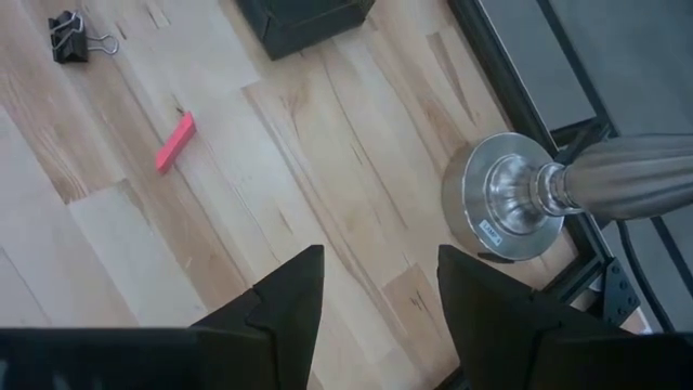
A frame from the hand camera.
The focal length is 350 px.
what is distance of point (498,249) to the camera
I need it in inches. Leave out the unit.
12.8
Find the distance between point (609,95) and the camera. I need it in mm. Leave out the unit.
1660
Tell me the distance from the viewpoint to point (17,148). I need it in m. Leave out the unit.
0.245
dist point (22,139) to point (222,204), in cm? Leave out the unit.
14.3
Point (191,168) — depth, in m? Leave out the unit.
0.280
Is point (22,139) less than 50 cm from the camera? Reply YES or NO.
YES
